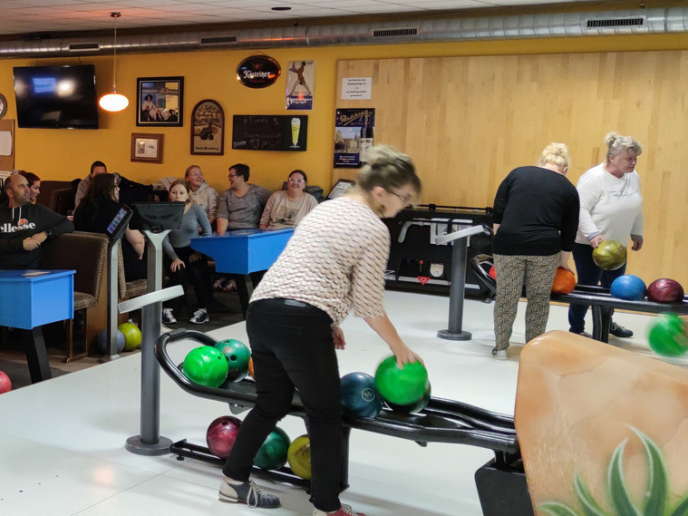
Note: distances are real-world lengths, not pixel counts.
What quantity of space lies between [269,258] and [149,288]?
4.43 ft

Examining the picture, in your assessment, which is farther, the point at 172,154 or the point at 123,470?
the point at 172,154

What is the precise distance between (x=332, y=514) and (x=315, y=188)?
254 inches

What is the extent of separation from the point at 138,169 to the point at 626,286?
7306 millimetres

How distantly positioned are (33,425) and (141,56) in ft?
25.1

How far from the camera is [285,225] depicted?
842 centimetres

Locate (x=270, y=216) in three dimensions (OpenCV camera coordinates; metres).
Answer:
(-0.80, -0.45, 8.62)

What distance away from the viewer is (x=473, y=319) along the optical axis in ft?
22.8

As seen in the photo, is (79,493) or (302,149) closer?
(79,493)

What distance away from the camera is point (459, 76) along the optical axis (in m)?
8.46

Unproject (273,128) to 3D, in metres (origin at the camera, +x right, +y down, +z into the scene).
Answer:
(-0.86, -1.58, 9.61)

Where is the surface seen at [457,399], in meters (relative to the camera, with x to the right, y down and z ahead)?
(0.66, 0.82, 4.60)

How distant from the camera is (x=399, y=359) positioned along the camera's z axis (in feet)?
9.58

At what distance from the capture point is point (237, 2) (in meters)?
8.20

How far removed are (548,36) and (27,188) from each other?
16.8 ft

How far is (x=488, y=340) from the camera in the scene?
613 cm

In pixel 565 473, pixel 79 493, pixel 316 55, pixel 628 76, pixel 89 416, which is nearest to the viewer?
pixel 565 473

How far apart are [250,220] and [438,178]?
212 centimetres

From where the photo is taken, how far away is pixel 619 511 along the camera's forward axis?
2059mm

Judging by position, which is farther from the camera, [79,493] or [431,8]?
[431,8]

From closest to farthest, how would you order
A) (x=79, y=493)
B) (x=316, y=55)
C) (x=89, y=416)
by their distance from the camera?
(x=79, y=493)
(x=89, y=416)
(x=316, y=55)

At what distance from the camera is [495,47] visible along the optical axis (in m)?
8.30

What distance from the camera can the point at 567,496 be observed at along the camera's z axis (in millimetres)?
2167
